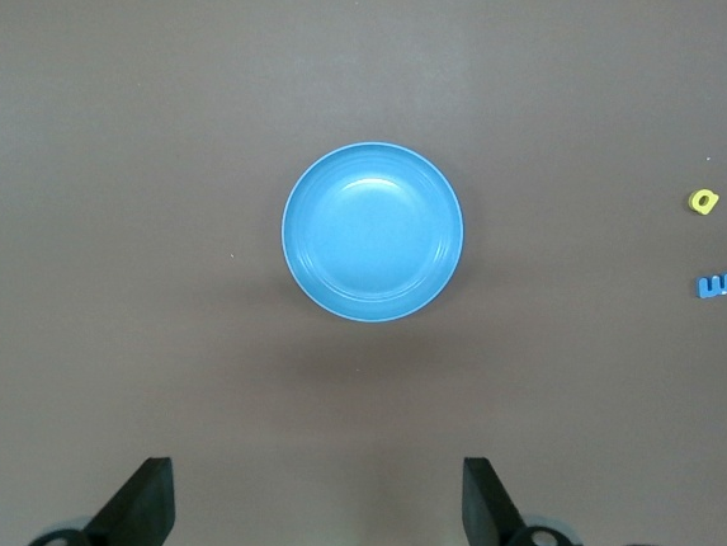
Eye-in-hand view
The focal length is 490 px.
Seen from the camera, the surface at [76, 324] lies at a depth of 588mm.
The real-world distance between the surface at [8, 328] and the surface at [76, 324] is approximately 89mm.
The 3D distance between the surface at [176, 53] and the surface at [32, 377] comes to 434mm.
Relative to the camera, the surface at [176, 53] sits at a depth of 522mm.
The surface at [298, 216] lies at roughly 546mm from the camera.
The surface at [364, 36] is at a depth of 516mm.
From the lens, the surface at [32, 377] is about 602mm away.
